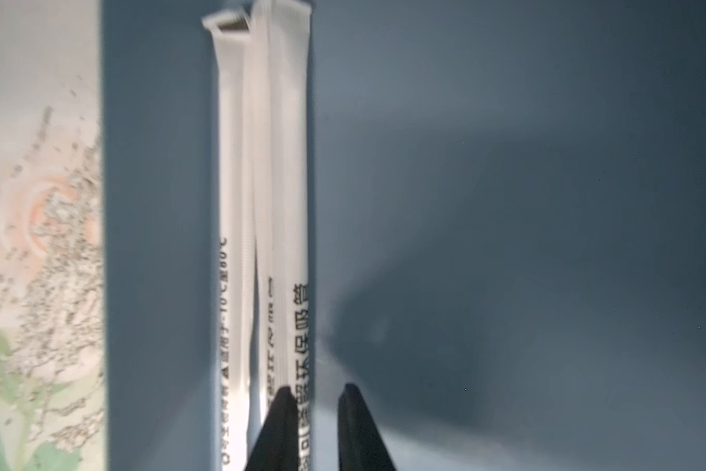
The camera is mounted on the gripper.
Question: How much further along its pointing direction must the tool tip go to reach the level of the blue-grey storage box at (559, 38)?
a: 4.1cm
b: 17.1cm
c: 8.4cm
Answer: a

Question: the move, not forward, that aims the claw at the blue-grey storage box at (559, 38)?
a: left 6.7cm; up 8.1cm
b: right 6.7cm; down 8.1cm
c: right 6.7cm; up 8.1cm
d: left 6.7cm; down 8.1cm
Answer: c

